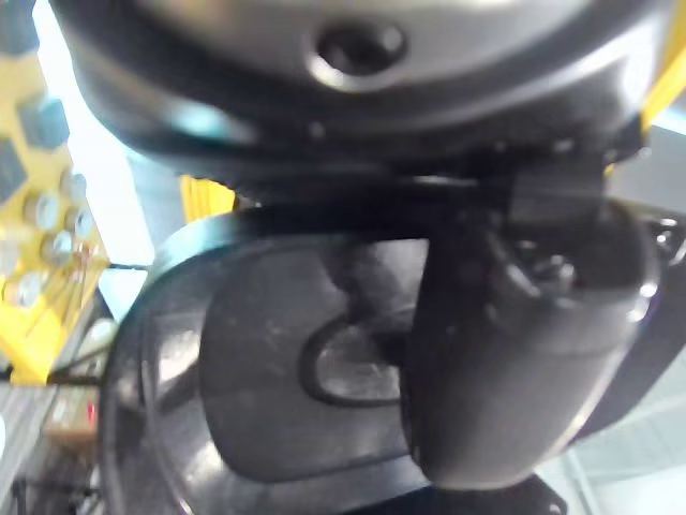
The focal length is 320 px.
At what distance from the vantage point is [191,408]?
110 mm

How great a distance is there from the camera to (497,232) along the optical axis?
0.053 meters

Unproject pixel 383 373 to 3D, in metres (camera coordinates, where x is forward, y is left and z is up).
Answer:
(0.119, -0.010, -0.037)

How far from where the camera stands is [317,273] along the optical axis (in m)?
0.095

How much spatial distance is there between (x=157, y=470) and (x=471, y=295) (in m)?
0.112

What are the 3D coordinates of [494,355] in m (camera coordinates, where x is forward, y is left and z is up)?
(0.054, -0.023, -0.014)

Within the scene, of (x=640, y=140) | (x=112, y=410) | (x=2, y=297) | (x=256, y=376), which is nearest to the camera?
(x=640, y=140)

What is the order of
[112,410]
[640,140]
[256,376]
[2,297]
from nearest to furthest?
[640,140]
[112,410]
[256,376]
[2,297]

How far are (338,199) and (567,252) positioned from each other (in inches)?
1.68

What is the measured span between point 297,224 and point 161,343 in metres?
0.056

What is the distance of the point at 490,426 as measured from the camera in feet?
0.206

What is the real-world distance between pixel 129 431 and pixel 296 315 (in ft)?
0.183

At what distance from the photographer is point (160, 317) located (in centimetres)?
8.5

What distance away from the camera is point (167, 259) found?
7.6 cm

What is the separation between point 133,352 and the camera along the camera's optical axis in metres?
0.082

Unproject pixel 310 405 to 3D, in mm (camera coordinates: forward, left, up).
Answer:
(120, 18, -49)

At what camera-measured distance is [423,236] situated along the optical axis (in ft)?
0.243

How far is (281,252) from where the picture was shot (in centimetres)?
7.9

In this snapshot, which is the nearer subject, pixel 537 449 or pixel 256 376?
pixel 537 449

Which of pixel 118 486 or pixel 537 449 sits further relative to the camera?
pixel 118 486

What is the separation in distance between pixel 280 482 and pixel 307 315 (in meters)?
0.085

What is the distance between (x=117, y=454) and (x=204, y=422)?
30mm

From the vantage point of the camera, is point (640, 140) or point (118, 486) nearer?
point (640, 140)
